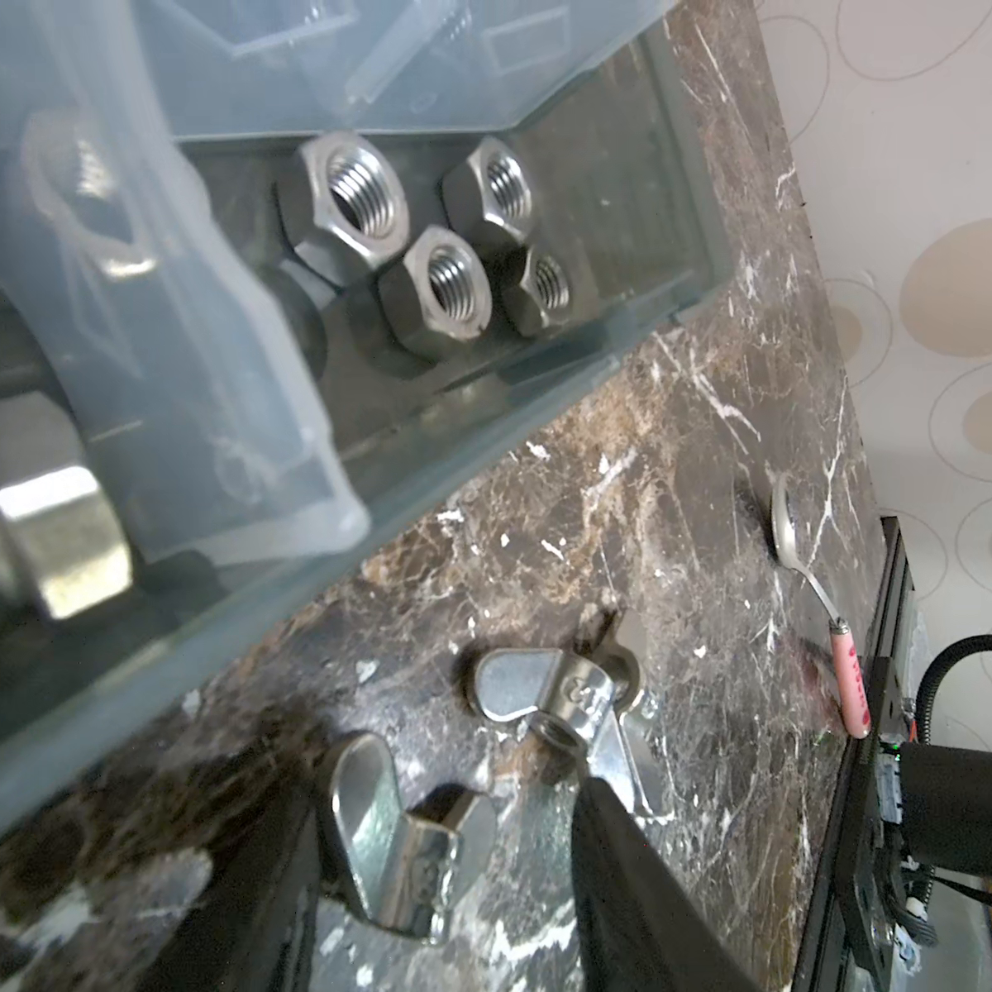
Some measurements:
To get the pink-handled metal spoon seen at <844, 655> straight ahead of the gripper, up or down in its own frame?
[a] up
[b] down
b
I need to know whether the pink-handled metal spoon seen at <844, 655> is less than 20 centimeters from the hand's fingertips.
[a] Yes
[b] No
b
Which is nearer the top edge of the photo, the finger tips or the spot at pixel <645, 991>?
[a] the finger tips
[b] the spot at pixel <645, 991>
a
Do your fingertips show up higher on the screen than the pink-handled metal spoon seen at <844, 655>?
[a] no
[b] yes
a
